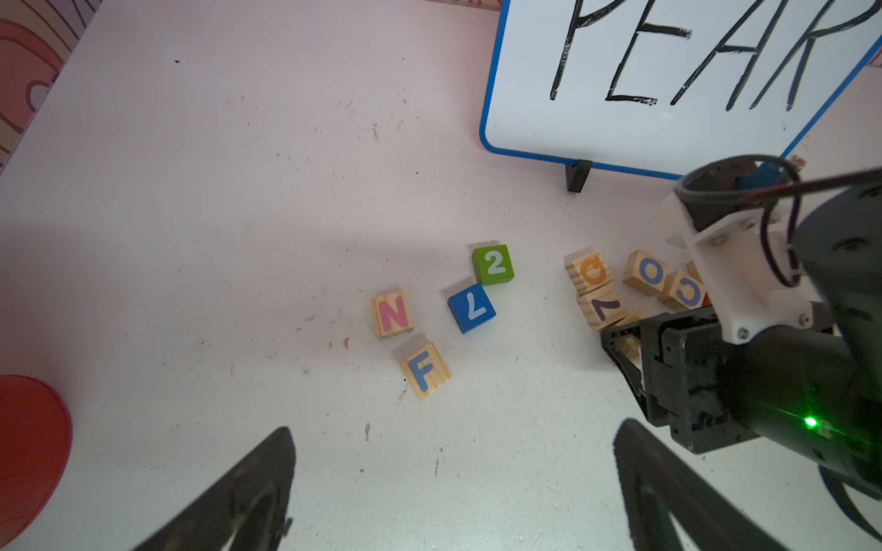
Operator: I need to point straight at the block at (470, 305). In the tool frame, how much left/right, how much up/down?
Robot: Right 0.02 m and down 0.05 m.
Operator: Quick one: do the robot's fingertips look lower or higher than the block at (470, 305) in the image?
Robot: Lower.
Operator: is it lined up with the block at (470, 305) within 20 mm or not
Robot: No.
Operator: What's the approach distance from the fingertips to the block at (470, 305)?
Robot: 0.15 m.
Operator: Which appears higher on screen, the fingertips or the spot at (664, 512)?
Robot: The fingertips.
